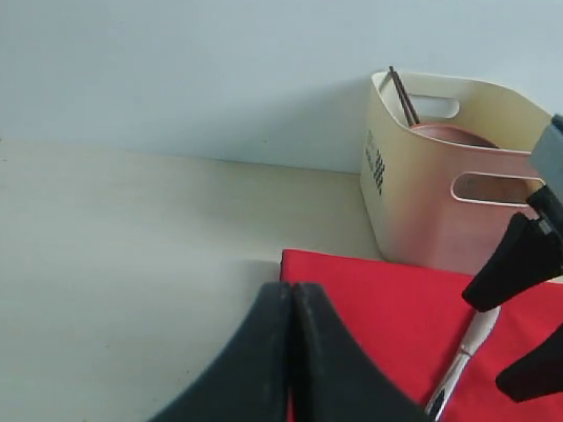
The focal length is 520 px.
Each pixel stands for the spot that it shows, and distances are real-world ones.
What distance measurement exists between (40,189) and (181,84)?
0.645 ft

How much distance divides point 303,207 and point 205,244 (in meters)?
0.133

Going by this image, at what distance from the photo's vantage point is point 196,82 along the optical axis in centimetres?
61.6

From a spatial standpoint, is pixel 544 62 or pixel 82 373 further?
pixel 544 62

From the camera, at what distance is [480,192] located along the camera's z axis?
46.1 centimetres

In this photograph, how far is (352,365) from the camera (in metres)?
0.082

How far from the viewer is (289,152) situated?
0.665 m

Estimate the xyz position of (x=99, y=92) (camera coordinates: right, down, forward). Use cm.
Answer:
(-22.0, -14.4, 62.8)

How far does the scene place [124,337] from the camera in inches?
15.61

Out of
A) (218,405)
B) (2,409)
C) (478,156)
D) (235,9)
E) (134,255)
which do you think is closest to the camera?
(218,405)

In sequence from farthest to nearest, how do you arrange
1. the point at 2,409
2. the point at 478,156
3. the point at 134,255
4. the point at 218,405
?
the point at 134,255 → the point at 478,156 → the point at 2,409 → the point at 218,405

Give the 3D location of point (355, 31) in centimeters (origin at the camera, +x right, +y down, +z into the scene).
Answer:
(8.3, -20.3, 57.5)

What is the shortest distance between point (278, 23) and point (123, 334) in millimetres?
367

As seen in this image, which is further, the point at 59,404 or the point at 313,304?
the point at 59,404

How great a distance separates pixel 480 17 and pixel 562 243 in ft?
1.245

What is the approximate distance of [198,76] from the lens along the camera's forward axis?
0.612 m

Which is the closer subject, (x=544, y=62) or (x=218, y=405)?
(x=218, y=405)

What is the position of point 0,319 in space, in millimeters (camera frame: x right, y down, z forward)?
(-210, 81, 402)

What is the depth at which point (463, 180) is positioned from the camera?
0.455 metres

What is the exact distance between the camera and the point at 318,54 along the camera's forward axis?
0.592 m

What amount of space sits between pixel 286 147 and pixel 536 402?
40.1 cm

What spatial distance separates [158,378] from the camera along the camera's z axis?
0.367m

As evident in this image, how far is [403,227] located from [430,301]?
0.230 ft
